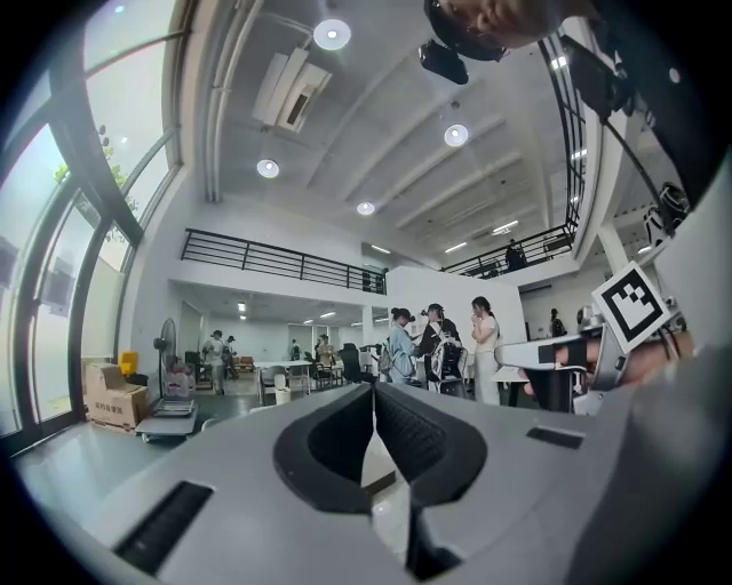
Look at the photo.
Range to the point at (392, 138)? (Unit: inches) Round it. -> 142 in
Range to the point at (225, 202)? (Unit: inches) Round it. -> 140 in
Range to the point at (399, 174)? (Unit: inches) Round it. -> 190 in
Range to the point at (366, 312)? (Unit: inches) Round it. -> 214 in
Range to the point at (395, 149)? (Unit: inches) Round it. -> 157 in
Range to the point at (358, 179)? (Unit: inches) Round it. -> 191 in
